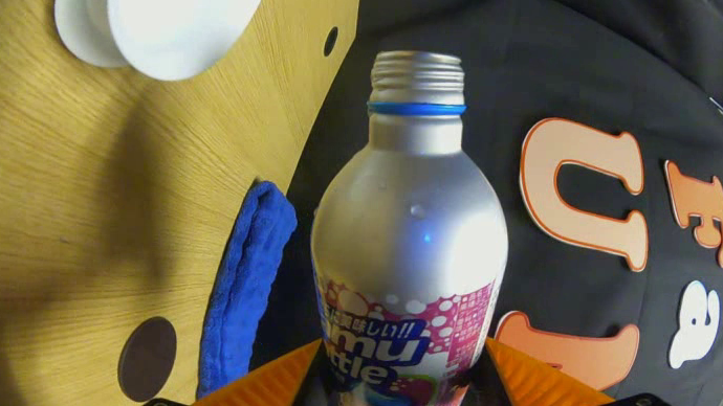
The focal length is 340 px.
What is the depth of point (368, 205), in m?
0.083
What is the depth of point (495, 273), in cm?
8.9
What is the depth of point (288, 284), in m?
0.432
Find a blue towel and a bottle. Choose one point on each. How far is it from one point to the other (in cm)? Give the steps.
Blue towel: pixel (266, 219), depth ~ 31.8 cm
Bottle: pixel (411, 224), depth ~ 8.0 cm
Offset across the image ~ 13.6 cm
Depth offset = 31.8 - 8.0 = 23.8 cm
Distance = sqrt(offset across the image**2 + depth offset**2) = sqrt(13.6**2 + 23.8**2) = 27.4 cm
